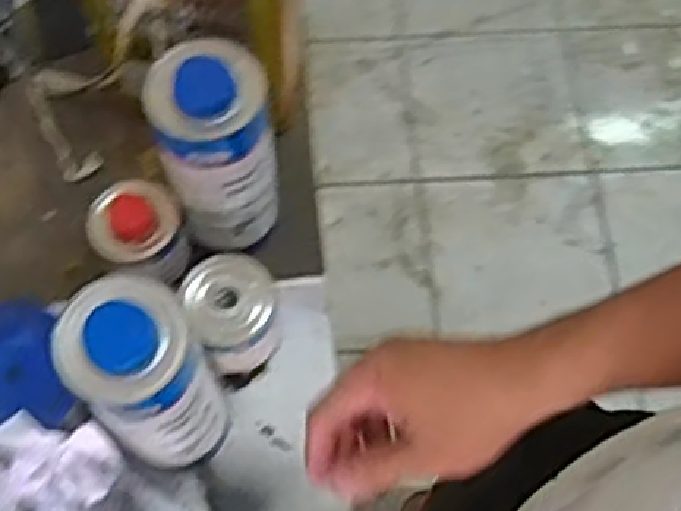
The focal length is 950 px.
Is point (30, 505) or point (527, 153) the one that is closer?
point (30, 505)

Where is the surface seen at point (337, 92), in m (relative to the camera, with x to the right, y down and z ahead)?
(-0.007, -0.294, 1.720)

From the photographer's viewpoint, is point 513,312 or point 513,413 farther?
point 513,312

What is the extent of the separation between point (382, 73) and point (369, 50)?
5.5 centimetres

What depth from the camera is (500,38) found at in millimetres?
1787

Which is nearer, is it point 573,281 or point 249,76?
point 249,76

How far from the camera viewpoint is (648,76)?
176.3cm

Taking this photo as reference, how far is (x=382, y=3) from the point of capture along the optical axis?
5.838 feet

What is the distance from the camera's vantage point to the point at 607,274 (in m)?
1.56

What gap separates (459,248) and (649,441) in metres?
1.03

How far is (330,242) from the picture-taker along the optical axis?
1.55 metres

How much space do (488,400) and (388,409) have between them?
51 millimetres

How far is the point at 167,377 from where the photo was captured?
569 millimetres

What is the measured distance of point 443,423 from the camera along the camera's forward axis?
0.48 metres

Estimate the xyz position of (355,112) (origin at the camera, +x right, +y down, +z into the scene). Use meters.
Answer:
(0.025, -0.256, 1.703)

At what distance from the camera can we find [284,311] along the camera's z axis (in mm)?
776

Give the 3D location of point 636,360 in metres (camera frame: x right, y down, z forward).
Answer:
(0.142, 0.051, 0.467)

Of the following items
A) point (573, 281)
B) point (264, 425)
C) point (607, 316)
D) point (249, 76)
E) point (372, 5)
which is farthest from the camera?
point (372, 5)

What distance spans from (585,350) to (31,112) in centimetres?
60.3

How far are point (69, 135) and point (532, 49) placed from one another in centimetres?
112.5

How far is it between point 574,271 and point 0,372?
110.6 centimetres

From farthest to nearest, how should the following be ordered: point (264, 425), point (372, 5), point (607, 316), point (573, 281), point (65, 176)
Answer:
1. point (372, 5)
2. point (573, 281)
3. point (65, 176)
4. point (264, 425)
5. point (607, 316)

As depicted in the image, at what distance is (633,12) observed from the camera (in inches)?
71.34
